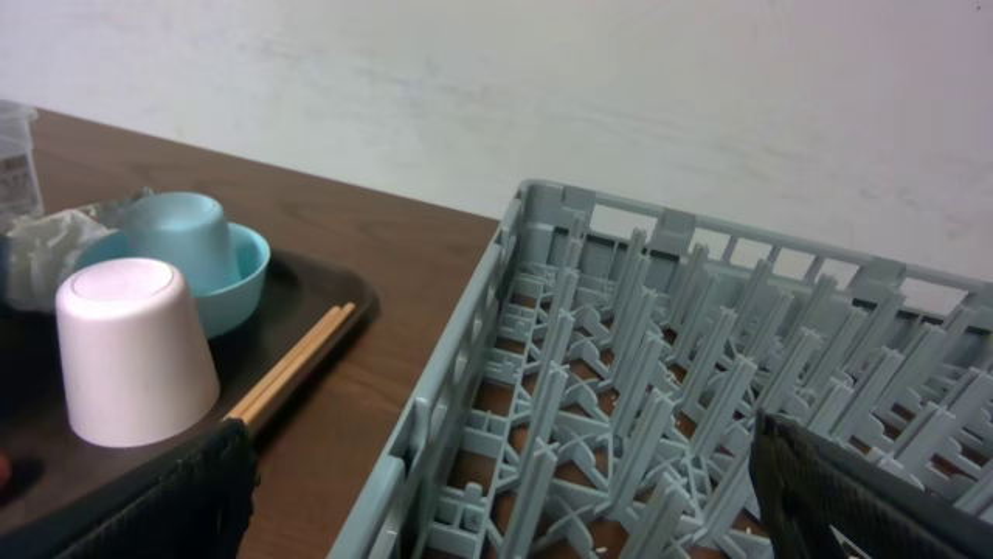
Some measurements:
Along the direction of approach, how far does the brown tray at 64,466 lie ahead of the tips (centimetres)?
11.8 cm.
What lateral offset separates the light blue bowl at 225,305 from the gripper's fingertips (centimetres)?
18.1 cm to the left.
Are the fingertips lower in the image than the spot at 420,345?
Yes.
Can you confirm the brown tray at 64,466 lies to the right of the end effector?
No.
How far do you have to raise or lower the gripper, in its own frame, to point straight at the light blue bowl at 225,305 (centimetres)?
8.6 cm down.
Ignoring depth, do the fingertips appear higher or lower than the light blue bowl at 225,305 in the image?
Lower.
